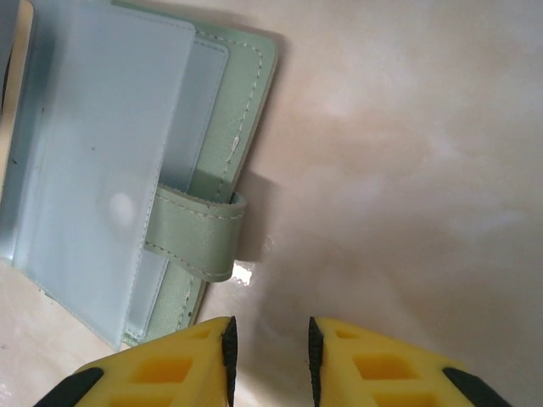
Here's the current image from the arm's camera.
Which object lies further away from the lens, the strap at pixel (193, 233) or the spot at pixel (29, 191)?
The spot at pixel (29, 191), it's more distant.
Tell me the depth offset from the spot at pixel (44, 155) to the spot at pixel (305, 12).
Estimated -2.3 cm.
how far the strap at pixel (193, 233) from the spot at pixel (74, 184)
About 5.0 cm apart.
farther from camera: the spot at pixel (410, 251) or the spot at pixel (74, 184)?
The spot at pixel (74, 184).
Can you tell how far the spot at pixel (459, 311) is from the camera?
Roughly 8.1 cm from the viewpoint.
